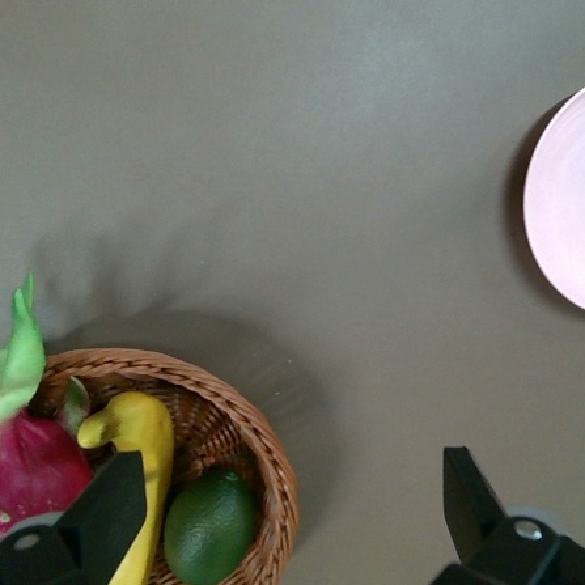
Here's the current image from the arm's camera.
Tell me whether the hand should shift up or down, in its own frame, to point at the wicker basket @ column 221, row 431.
down

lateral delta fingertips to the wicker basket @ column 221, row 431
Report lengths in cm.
left: 7.1

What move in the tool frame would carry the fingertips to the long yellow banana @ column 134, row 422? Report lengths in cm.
left: 11.1, down: 5.3, forward: 15.2

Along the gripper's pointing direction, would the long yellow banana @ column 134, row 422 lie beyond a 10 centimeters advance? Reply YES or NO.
YES

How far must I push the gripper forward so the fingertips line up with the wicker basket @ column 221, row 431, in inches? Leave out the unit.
8.9

